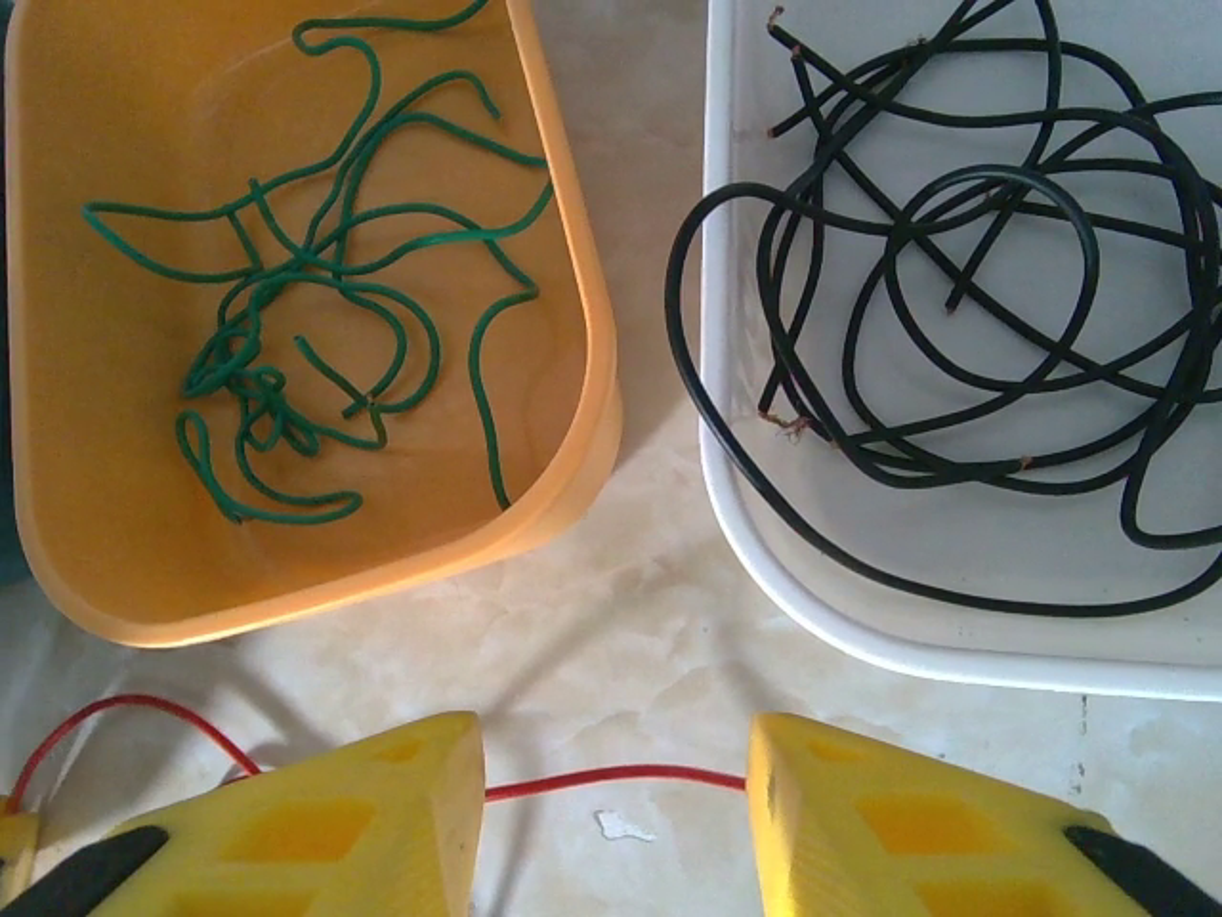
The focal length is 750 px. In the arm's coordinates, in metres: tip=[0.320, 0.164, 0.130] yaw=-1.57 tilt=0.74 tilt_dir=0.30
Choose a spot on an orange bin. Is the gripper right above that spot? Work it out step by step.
Orange bin: pixel (155, 104)
Spot straight below the gripper: (723, 700)
Gap right in the image: about -0.201 m
Gap up in the image: about 0.212 m
Image right, in the arm's axes = (cos(yaw), sin(yaw)) = (cos(-1.57), sin(-1.57)) = (0.001, -1.000)
Image up, in the arm's axes = (-sin(yaw), cos(yaw)) = (1.000, 0.001)
Move = gap right * image right + gap up * image up = -0.201 * (0.001, -1.000) + 0.212 * (1.000, 0.001) = (0.212, 0.201) m
New position = tip + move = (0.320, 0.164) + (0.212, 0.201) = (0.532, 0.365) m
Length of the move = sqrt(0.212^2 + 0.201^2) = 0.292 m
Lined up (within 0.02 m)? 0.292 >= 0.02, so no
